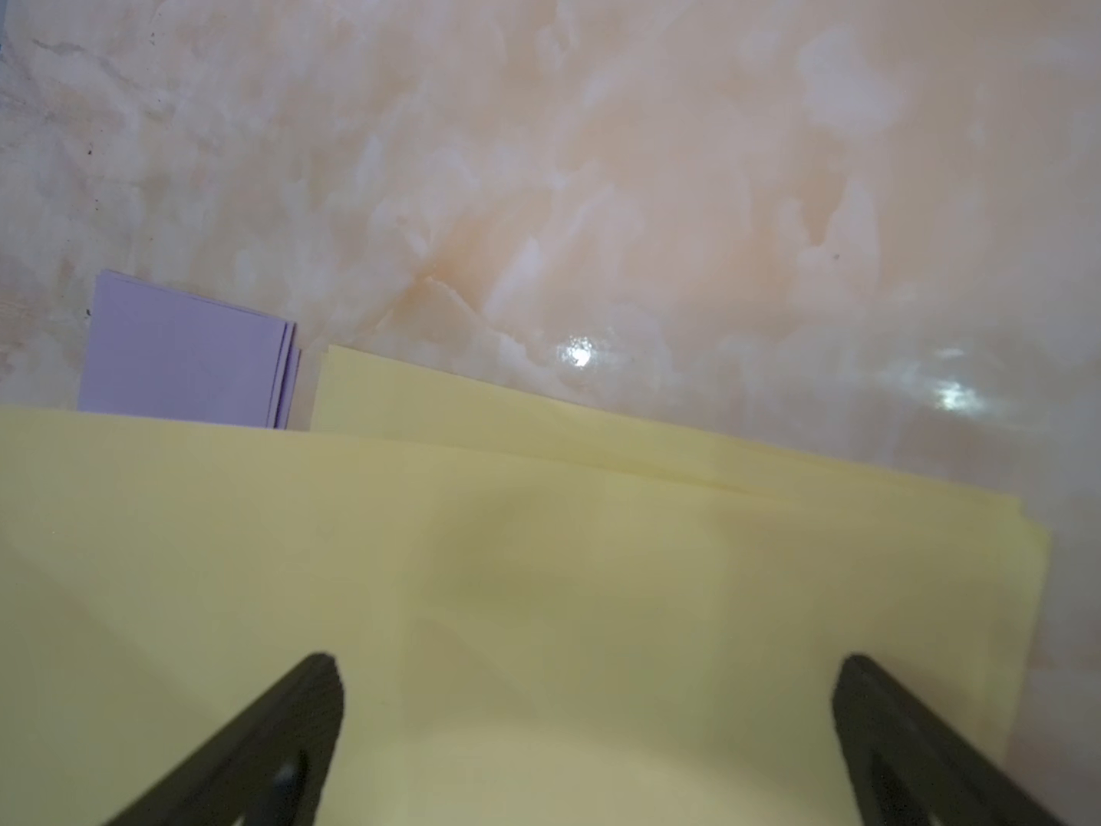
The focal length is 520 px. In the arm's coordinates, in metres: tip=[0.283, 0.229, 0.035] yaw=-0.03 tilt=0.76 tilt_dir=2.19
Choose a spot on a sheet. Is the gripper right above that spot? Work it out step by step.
Sheet: pixel (586, 633)
Going straight down, the gripper lands at: (648, 652)
Error right in the picture ≈ -0.016 m
Error up in the picture ≈ 0.002 m
Picture right, in the arm's axes = (cos(yaw), sin(yaw)) = (cos(-0.03), sin(-0.03)) = (1.000, -0.030)
Picture up, in the arm's axes = (-sin(yaw), cos(yaw)) = (0.030, 1.000)
Move = error right × picture right + error up × picture up = -0.016 × (1.000, -0.030) + 0.002 × (0.030, 1.000) = (-0.016, 0.002) m
New position = tip + move = (0.283, 0.229) + (-0.016, 0.002) = (0.267, 0.231) m
Length of the move = √((-0.016)² + 0.002²) = 0.016 m
Lined up (within 0.02 m)? 0.016 < 0.02, so yes
